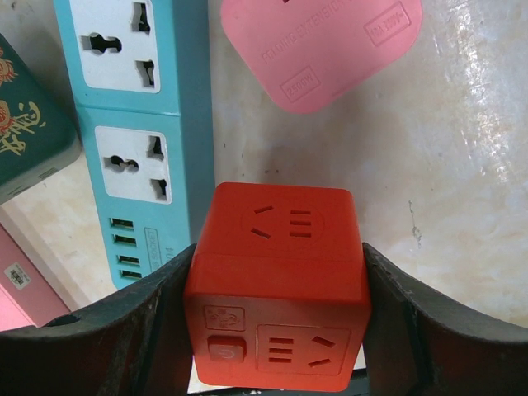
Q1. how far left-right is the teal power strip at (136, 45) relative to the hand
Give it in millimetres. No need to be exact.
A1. left: 54

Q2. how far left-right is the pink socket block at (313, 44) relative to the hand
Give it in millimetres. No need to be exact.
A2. right: 12

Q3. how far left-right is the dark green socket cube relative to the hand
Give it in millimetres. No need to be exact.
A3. left: 104

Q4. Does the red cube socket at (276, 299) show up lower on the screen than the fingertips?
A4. Yes

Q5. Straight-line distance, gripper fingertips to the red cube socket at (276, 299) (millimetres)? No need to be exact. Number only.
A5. 42

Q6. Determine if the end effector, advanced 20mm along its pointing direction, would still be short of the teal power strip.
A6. Yes

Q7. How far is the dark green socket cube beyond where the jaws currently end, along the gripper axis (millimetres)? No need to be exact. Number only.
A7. 24

